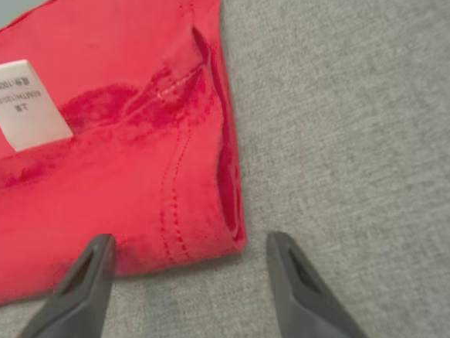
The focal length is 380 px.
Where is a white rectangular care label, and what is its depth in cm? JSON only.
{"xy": [22, 102], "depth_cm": 13.2}
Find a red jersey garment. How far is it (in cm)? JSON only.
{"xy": [69, 192], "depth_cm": 13.6}
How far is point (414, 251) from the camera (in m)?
0.08
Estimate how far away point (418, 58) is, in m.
0.10
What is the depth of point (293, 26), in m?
0.13
